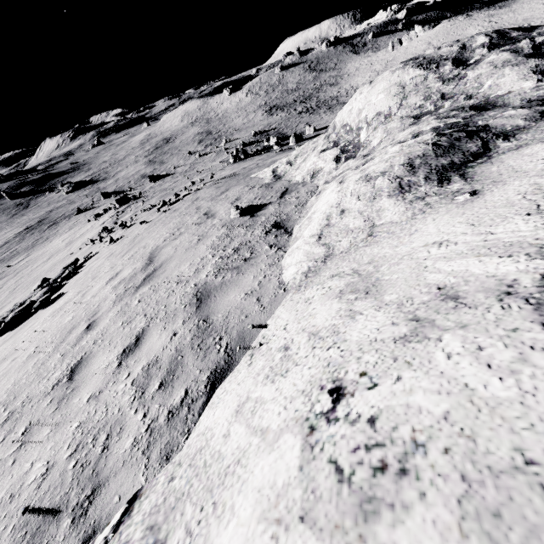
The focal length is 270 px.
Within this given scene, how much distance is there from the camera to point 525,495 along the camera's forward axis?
0.86 m

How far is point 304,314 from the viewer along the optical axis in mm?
2670

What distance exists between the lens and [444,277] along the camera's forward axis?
77.0 inches

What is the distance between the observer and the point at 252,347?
9.29 ft

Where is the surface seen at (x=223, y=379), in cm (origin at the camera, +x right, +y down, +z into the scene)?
(-47, 105, 265)

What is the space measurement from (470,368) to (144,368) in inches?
130

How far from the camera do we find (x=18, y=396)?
166 inches

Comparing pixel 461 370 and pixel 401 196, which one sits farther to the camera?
pixel 401 196

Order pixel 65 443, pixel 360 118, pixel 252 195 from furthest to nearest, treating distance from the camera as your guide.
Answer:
pixel 252 195 → pixel 360 118 → pixel 65 443

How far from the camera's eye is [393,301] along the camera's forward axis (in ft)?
6.73

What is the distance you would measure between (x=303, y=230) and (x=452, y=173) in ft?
6.71

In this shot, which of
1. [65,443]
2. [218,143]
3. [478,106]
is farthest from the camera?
[218,143]

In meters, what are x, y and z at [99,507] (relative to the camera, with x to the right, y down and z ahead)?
(-1.34, 1.84, 2.12)

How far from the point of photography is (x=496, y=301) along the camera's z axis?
5.08 feet

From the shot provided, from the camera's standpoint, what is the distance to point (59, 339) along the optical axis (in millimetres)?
5383

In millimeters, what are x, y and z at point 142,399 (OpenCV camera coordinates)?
(-1371, 1353, 2877)

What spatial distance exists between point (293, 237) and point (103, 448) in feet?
11.8

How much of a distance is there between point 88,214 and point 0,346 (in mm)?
43771

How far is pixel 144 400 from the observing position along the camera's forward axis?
285 centimetres

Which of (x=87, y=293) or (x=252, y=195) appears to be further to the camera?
(x=252, y=195)

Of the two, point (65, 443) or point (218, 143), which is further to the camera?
point (218, 143)

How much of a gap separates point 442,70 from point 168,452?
8125mm

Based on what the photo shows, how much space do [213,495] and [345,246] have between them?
2.72 meters
